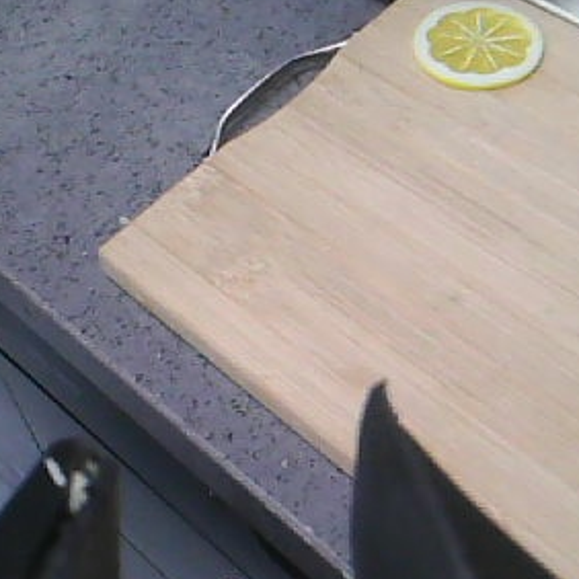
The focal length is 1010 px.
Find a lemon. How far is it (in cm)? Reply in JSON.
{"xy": [473, 44], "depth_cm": 46.7}
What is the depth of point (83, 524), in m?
0.094
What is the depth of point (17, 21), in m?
0.534
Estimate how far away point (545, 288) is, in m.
0.388
